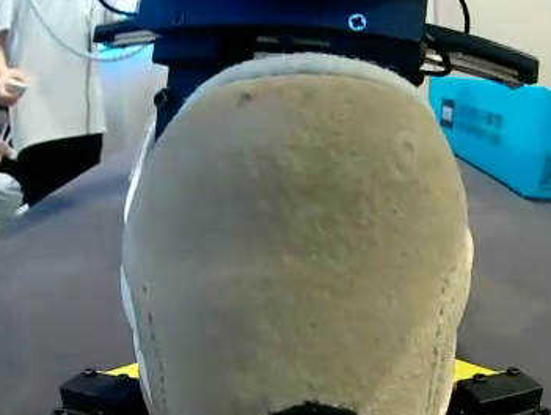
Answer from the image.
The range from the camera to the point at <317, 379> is 5 cm.
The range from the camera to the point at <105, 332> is 16 cm.
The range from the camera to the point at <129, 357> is 14 cm.
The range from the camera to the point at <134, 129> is 189 cm.
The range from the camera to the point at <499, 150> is 37 cm.
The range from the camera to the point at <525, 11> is 123 cm.
